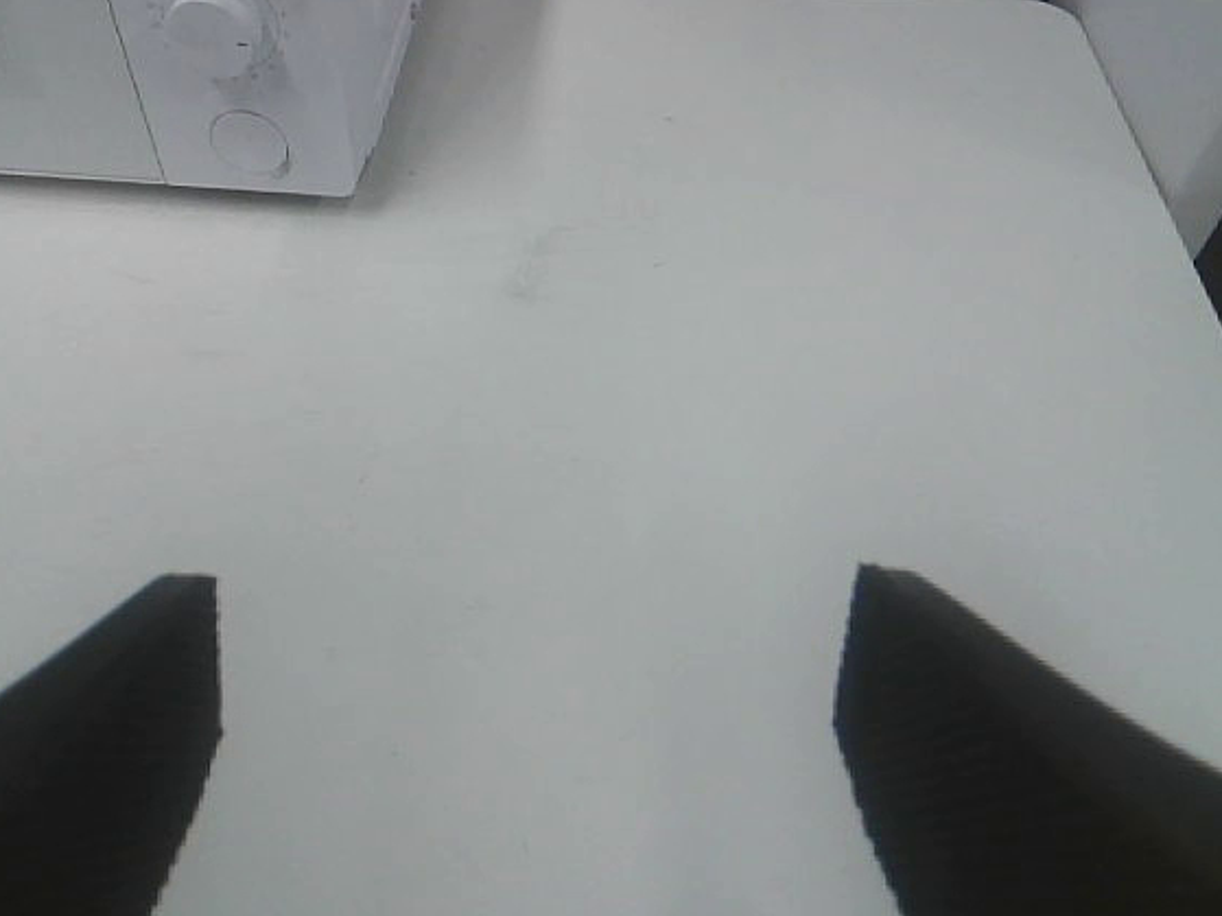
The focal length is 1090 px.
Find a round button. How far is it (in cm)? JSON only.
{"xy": [248, 141], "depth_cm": 50.5}
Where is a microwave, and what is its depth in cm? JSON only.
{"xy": [184, 36], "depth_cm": 44.7}
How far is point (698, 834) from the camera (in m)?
0.34
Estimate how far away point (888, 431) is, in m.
0.45
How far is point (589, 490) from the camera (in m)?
0.43
